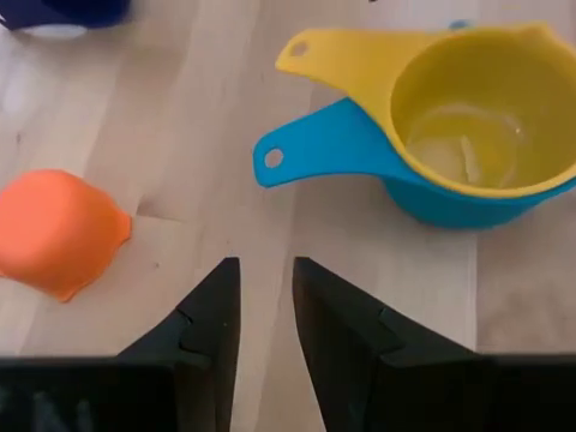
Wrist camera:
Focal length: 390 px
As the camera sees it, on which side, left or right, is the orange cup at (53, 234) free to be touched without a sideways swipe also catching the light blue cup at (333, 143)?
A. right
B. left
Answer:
B.
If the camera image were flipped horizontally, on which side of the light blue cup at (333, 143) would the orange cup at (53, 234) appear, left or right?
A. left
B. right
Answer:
B.
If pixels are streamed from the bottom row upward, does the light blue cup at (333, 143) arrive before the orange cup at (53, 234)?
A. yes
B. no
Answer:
B.
